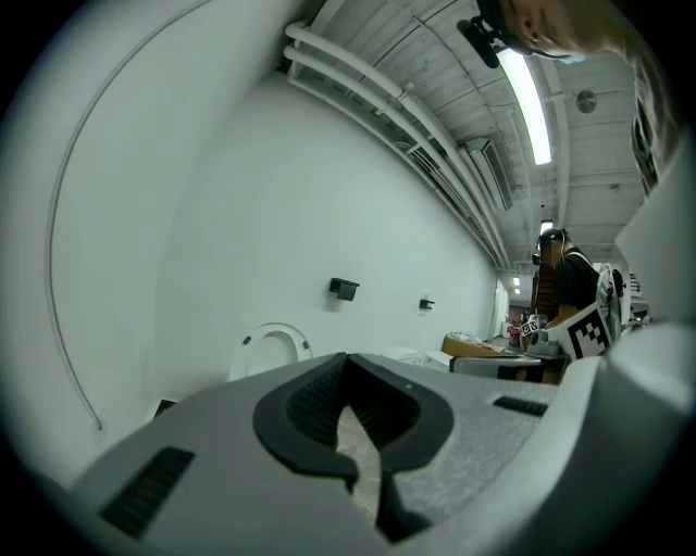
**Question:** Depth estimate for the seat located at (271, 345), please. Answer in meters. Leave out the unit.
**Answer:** 0.65

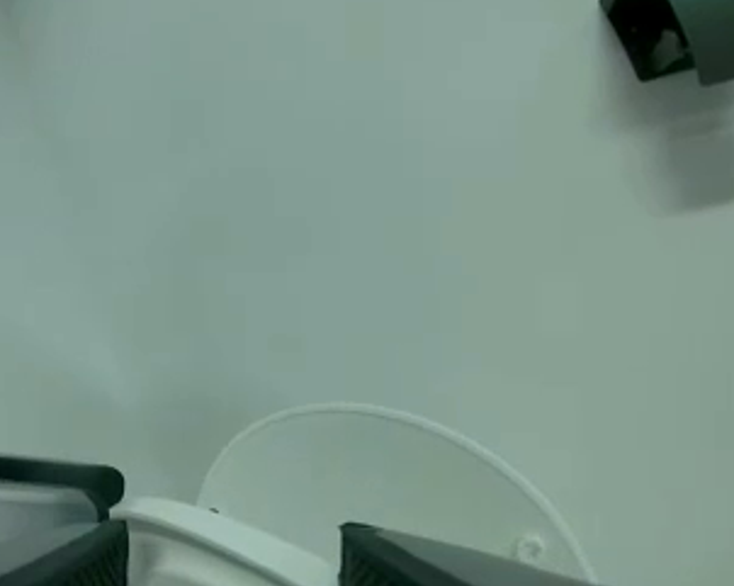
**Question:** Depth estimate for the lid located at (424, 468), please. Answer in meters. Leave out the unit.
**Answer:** 0.22

